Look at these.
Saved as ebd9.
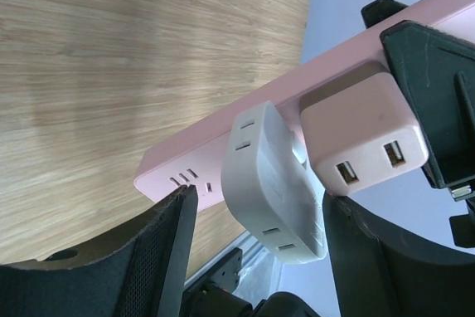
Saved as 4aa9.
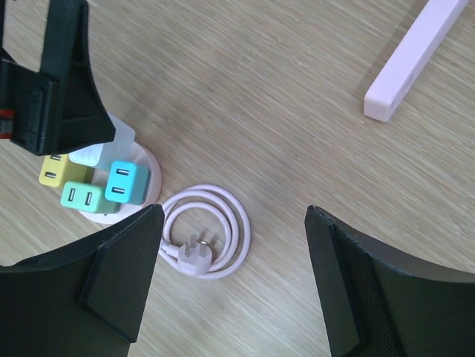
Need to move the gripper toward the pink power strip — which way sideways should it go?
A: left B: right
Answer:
B
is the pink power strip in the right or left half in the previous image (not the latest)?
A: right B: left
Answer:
A
